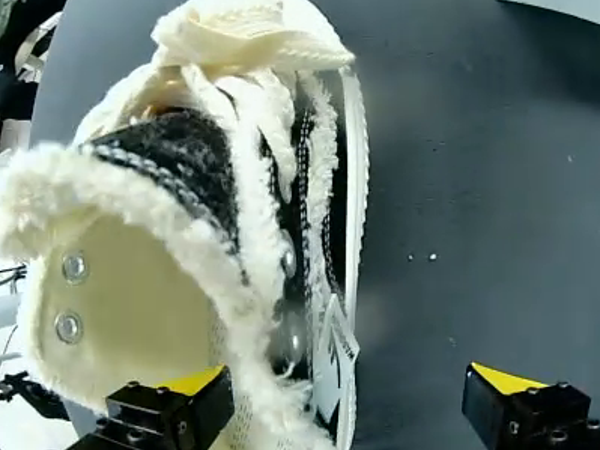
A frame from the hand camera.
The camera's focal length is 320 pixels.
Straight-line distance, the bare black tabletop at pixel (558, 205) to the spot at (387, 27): 5 inches.
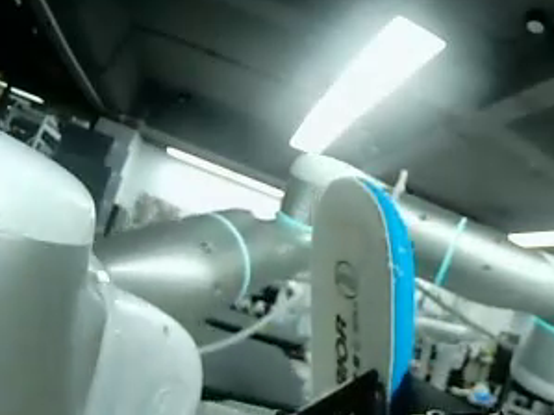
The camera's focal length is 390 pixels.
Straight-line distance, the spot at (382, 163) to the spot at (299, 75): 57 inches.
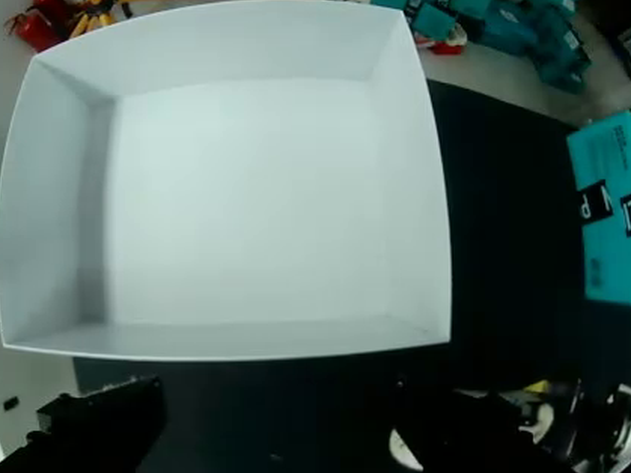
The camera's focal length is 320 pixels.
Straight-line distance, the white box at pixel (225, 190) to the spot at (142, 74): 7 inches.
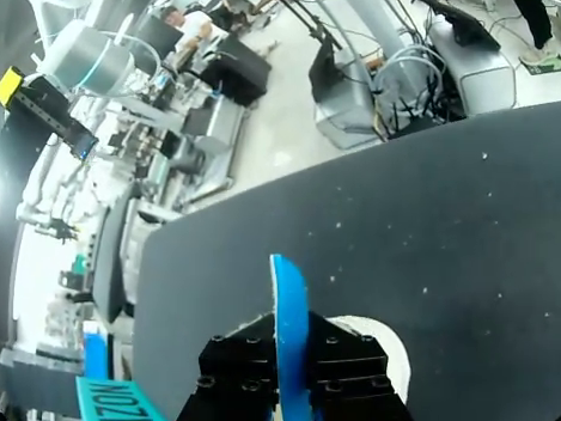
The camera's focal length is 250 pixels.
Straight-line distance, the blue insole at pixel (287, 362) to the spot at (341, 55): 46 inches.
